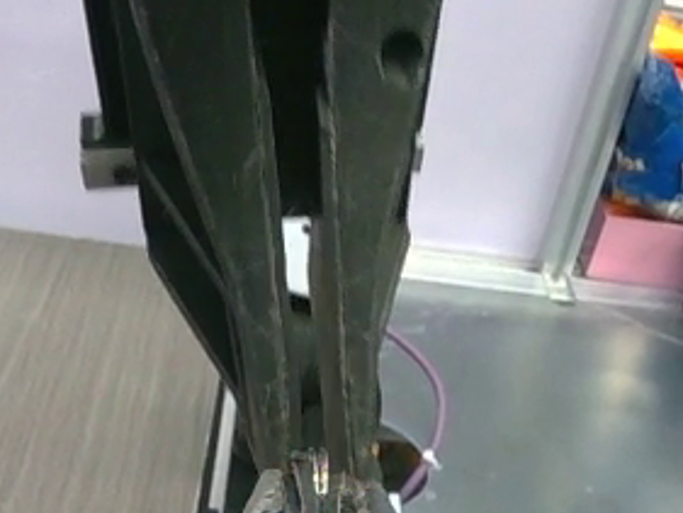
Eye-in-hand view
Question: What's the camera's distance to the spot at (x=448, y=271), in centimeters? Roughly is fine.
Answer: 89

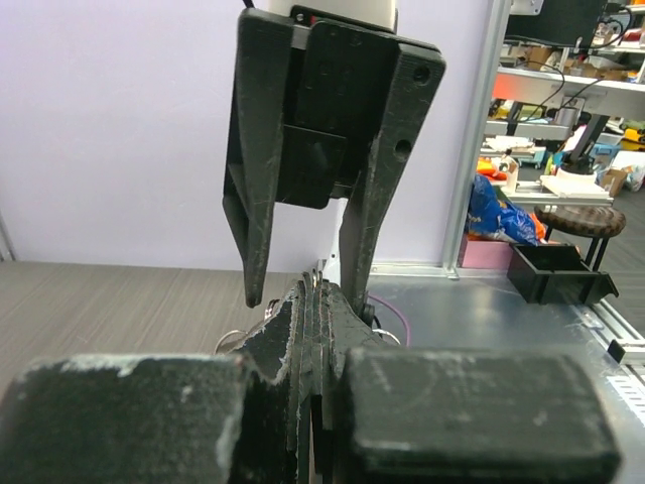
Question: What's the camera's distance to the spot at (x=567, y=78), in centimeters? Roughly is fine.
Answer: 77

